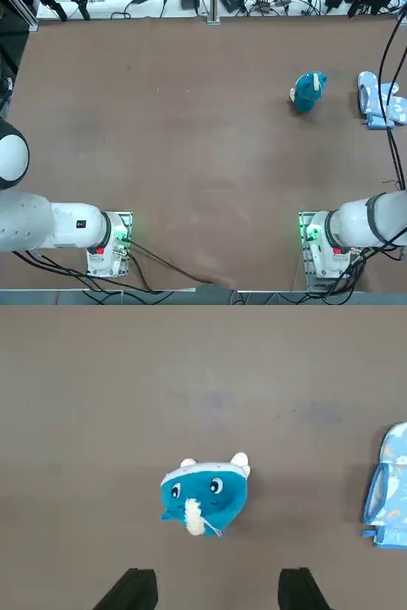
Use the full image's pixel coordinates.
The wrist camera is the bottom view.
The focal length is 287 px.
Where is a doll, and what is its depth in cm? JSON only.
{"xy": [205, 497], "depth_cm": 41.0}
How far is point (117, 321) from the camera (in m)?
0.54
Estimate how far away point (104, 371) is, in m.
0.55
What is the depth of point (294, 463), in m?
0.58
